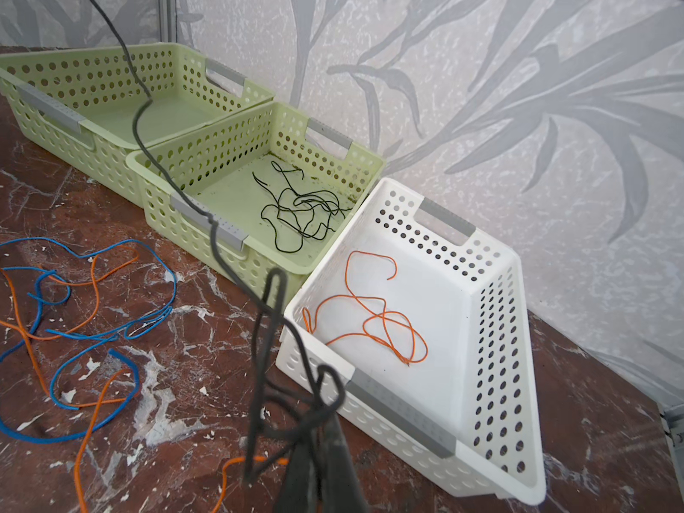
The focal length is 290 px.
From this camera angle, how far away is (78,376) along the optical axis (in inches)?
8.07

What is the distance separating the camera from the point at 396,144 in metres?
0.535

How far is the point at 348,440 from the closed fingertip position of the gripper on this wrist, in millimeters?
189

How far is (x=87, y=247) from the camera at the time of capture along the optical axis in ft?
0.896

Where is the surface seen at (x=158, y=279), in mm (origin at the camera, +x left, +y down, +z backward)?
(190, 22, -281)

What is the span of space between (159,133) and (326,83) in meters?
0.310

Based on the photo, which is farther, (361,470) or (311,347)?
(361,470)

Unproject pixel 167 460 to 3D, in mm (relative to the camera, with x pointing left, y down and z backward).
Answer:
(127, 138, -196)

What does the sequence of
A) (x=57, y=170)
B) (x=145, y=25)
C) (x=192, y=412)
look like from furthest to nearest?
(x=145, y=25), (x=57, y=170), (x=192, y=412)

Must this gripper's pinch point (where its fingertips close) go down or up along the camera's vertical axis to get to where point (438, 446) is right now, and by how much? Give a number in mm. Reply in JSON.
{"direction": "down", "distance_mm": 67}

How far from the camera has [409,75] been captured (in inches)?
18.88

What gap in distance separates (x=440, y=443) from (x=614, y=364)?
0.483 meters

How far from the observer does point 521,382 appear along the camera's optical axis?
0.272 metres

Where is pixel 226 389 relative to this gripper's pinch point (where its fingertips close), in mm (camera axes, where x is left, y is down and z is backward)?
(93, 57, -147)

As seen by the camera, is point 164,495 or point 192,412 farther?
point 192,412

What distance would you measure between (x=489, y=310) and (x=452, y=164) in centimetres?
23.7

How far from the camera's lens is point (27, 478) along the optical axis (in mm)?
163

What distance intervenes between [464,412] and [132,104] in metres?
0.625

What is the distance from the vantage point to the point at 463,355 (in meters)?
0.368

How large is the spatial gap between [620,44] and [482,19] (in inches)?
6.13

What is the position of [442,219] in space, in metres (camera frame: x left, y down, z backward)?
(-0.140, -0.049, -0.426)

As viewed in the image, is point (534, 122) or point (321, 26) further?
point (321, 26)

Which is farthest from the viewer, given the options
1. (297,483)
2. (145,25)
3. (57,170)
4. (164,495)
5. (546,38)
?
(145,25)

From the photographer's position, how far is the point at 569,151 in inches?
16.73

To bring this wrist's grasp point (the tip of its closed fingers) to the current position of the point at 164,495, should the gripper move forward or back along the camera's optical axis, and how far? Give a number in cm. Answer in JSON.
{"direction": "forward", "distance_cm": 9.0}

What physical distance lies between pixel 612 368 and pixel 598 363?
7.0 centimetres

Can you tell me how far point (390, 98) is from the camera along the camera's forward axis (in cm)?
50.9
